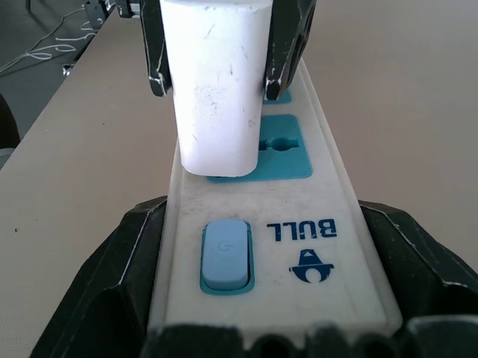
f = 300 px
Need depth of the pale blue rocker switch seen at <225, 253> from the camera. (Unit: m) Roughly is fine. Maybe 0.07 m.
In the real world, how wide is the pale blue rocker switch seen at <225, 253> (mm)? It's about 12 mm across.
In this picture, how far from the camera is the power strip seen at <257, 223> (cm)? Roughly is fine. Close to 8 cm.
